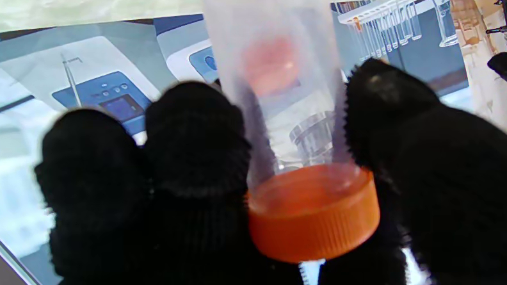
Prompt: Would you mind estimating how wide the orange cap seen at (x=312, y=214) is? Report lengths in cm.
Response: 2.5 cm.

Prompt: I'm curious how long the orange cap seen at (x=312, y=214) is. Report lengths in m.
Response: 0.036 m.

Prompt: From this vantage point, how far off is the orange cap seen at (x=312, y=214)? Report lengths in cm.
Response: 9.2 cm.

